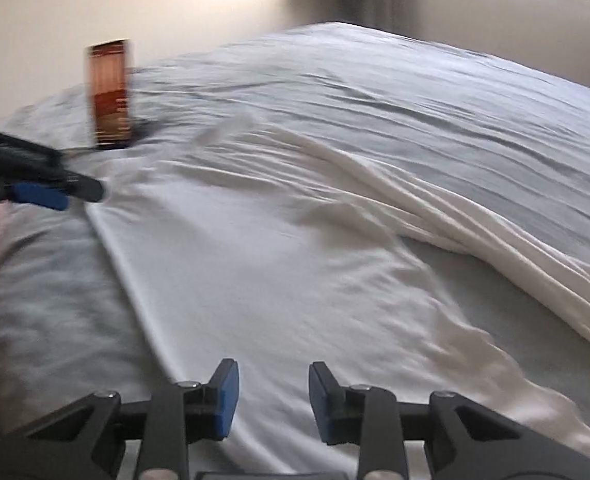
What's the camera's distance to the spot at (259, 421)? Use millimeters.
Estimated at 172 mm.
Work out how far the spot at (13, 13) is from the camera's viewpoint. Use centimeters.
I'd say 105.4 cm.
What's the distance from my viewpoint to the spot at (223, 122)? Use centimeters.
Roughly 46.1 cm.
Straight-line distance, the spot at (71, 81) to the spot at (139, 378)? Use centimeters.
Close to 172.8 cm.
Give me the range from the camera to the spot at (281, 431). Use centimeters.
Somewhere near 16.7 cm.
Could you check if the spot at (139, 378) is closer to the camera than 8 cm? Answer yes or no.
no
